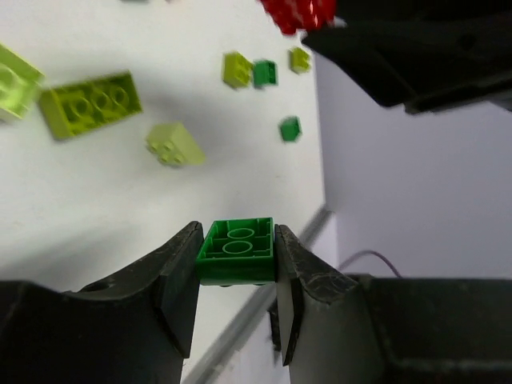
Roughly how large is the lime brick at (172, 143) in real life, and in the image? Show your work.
Actual size: about 4.2 cm
Edge pixels: (148, 146), (196, 142)
Size in the image = sqrt((196 - 148)^2 + (146 - 142)^2) = 48 px
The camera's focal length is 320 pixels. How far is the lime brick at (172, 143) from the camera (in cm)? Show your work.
Depth = focal length * actual size / size in the image = 320 * 4.2 / 48 = 28.0 cm
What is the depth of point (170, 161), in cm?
29.0
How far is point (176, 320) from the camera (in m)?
0.092
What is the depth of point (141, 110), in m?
0.245
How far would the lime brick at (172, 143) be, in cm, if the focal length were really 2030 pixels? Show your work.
Depth = focal length * actual size / size in the image = 2030 * 4.2 / 48 = 177.6 cm
